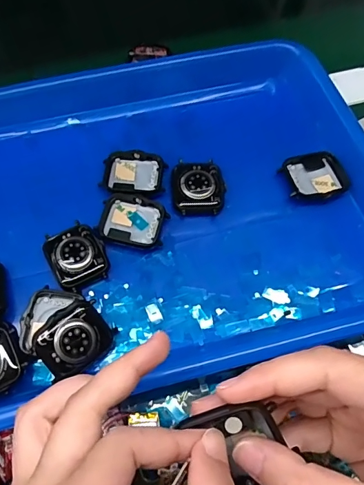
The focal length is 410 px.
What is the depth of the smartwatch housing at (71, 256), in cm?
27.6
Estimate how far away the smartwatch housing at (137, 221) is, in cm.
28.9
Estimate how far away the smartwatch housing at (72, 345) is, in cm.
24.6
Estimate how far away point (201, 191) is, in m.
0.295
